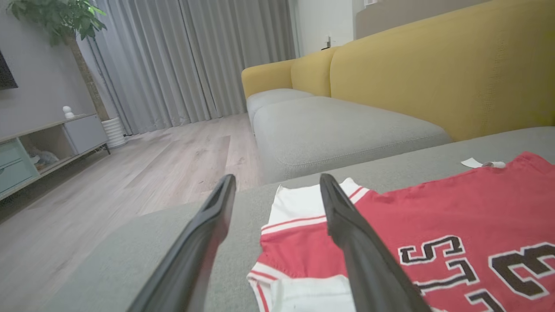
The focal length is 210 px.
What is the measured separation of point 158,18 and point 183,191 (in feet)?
9.730

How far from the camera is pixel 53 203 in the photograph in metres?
1.416

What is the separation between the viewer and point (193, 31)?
9.931ft

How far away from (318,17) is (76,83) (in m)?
2.980

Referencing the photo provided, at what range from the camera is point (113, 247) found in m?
0.329

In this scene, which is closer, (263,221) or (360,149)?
(263,221)

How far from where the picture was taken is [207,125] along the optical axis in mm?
3069

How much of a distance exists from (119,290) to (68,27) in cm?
335.7

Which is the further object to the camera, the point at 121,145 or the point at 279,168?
the point at 121,145

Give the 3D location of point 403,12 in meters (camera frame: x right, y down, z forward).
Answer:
(0.701, -0.853, 1.137)

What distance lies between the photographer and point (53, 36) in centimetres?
220.0

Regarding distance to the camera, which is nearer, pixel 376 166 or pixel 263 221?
pixel 263 221

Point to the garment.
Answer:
[455,225]

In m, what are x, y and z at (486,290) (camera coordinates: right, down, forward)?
(0.174, 0.104, 0.164)

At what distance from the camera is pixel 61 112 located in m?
2.201

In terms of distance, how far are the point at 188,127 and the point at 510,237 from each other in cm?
343.4

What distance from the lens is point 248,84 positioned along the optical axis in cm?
266.1

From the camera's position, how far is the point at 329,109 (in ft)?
3.261
